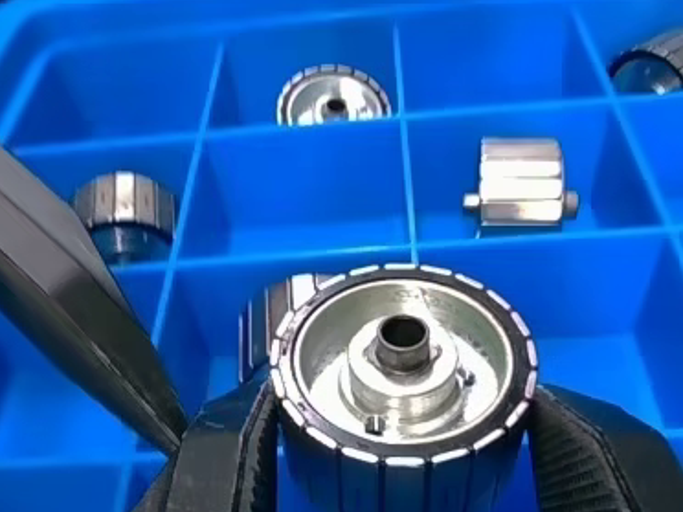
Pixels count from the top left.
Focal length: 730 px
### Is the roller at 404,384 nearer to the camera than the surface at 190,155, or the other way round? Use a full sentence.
For the surface at 190,155 versus the roller at 404,384, closer to the camera is the roller at 404,384.

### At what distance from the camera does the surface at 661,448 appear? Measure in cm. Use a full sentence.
The surface at 661,448 appears at a camera distance of 7.4cm.

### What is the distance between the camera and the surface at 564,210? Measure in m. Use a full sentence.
Seen from the camera, the surface at 564,210 lies at a depth of 0.177m.

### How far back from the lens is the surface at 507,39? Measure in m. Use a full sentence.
In camera coordinates, the surface at 507,39 has a depth of 0.219m.

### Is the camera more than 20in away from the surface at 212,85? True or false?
False

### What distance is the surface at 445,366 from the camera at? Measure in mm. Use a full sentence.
Seen from the camera, the surface at 445,366 lies at a depth of 90mm.

